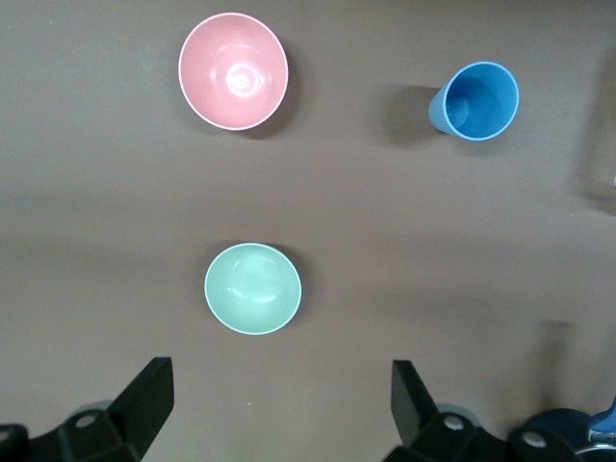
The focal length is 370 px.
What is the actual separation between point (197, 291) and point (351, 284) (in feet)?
0.77

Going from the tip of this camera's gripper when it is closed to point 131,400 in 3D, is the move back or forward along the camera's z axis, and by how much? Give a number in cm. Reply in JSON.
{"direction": "back", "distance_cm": 4.7}

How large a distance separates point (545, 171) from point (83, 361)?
2.510ft

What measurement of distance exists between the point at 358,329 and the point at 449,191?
9.76 inches

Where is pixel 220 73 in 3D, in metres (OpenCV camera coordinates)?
(-0.119, -0.212, 0.494)

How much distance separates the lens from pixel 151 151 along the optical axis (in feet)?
1.74

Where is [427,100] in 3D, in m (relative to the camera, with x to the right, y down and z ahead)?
(0.159, -0.179, 0.503)

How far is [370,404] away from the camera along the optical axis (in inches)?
23.74

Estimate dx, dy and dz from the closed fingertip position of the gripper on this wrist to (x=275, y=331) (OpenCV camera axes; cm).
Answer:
(-4.3, 9.5, 41.8)

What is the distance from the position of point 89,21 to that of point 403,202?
493 mm

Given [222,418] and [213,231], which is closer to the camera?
[213,231]

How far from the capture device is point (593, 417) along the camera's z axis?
54.4 centimetres

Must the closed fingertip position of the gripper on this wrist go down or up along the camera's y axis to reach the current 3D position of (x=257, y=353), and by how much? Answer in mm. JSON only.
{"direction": "down", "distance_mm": 133}

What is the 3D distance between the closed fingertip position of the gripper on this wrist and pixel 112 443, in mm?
79

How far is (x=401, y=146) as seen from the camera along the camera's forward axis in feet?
1.70

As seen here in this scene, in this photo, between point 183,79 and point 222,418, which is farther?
point 222,418

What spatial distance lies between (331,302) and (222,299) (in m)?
0.16

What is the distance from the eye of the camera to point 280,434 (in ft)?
2.04

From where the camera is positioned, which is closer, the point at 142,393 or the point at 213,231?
the point at 142,393

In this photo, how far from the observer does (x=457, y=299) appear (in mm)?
561

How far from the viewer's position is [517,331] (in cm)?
56.9

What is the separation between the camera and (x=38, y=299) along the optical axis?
58.2 centimetres

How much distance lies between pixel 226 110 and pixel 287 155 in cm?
10.1

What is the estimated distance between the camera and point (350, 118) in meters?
0.51

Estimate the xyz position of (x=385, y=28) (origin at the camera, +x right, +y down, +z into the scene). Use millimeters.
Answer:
(99, -268, 486)

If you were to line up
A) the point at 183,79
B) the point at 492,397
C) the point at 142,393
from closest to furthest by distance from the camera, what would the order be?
the point at 142,393
the point at 183,79
the point at 492,397

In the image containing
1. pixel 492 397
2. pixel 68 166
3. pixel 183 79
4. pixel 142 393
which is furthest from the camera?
pixel 492 397
